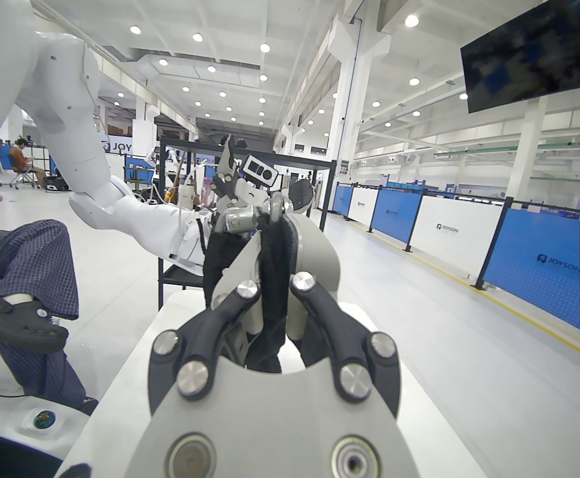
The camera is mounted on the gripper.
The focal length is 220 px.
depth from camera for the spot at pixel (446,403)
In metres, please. 1.05
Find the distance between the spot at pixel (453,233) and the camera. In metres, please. 2.97
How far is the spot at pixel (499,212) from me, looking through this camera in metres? 2.44
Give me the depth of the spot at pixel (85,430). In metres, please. 0.28
